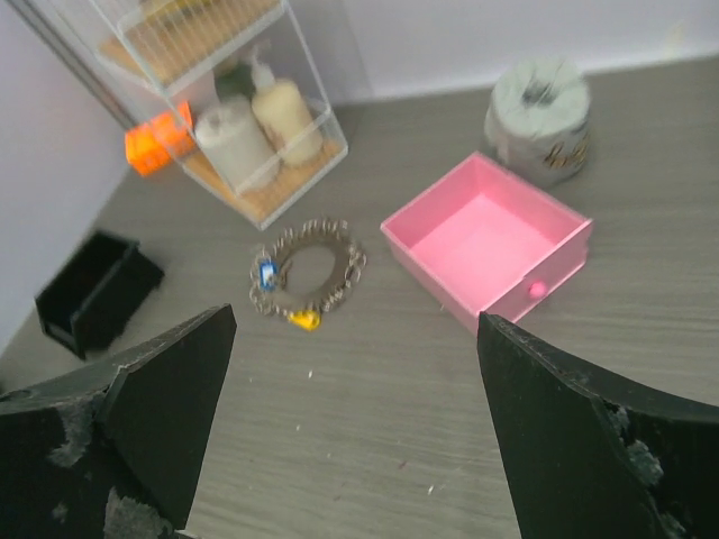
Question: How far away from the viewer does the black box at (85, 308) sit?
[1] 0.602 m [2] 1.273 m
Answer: [1]

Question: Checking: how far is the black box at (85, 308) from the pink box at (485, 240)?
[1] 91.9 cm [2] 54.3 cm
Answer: [2]

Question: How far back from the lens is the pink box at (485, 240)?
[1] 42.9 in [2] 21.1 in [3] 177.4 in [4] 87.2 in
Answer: [2]

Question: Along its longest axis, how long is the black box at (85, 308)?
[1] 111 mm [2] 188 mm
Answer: [2]

